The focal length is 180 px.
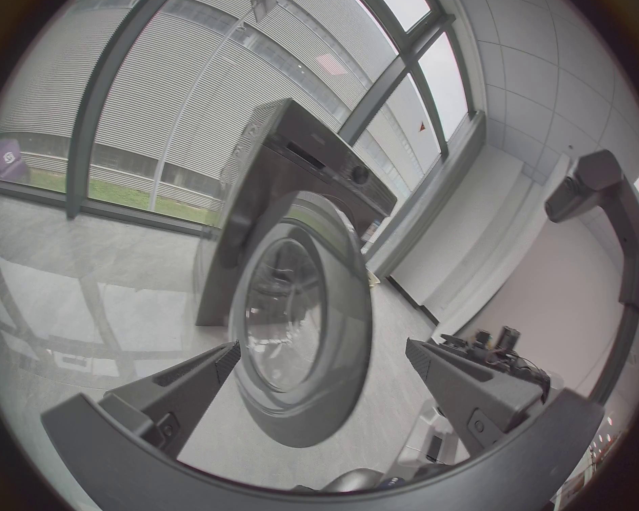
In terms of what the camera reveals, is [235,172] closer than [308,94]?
Yes

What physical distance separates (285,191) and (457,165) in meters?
2.49

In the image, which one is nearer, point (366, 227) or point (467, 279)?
point (366, 227)

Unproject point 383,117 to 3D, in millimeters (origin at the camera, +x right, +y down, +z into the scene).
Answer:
(515, -1113, 1143)

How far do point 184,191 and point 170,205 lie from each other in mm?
134

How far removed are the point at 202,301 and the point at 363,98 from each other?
1.58 m

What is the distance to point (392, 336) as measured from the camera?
1.43 metres

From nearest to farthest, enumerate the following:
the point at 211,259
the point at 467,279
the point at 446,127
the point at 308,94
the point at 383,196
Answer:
the point at 211,259 → the point at 383,196 → the point at 308,94 → the point at 446,127 → the point at 467,279

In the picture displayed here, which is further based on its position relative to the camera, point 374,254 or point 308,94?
point 374,254

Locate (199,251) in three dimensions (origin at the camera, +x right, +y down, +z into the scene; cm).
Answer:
(-51.3, -1.5, 66.3)

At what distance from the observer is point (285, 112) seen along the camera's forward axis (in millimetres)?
303

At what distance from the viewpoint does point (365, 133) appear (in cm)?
117.8

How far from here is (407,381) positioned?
1016mm

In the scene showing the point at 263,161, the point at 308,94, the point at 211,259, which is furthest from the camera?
the point at 308,94

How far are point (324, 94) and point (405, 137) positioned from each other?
0.95 m

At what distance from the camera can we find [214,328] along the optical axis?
0.64 m

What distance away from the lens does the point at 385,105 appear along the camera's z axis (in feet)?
3.51

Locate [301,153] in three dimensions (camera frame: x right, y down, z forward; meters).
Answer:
(-0.043, -0.243, 0.383)

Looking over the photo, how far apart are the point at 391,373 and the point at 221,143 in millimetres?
1803

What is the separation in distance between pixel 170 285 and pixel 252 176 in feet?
2.24

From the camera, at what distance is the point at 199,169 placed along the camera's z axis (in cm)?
84.8

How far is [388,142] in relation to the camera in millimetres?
1350

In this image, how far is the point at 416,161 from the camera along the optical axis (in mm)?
1709
